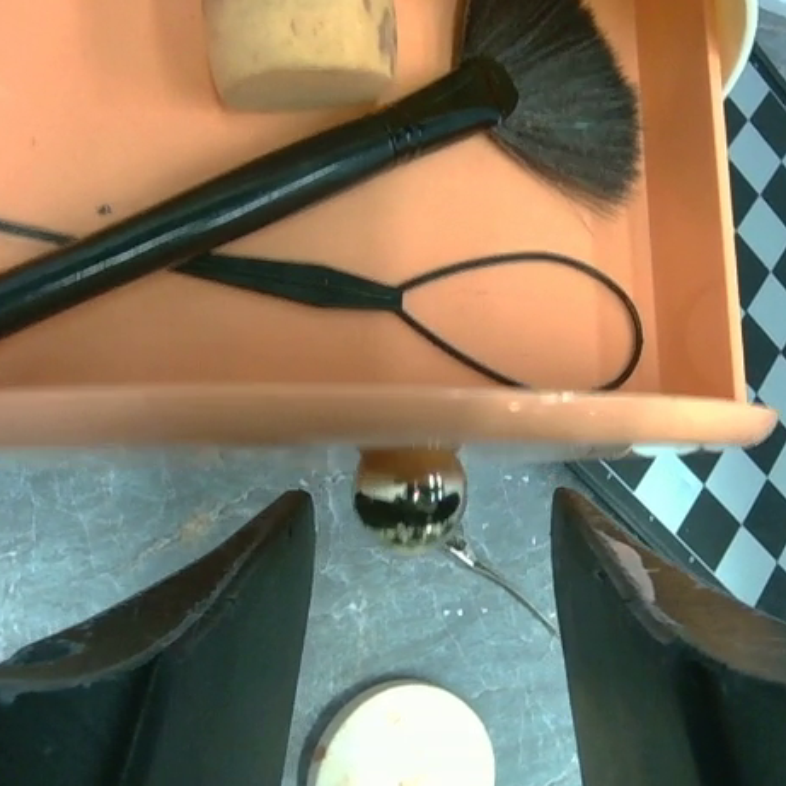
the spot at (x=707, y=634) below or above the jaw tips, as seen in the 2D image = below
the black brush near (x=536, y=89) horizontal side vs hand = right
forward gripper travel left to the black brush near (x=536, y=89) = 10.9 cm
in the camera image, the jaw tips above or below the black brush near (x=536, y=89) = below
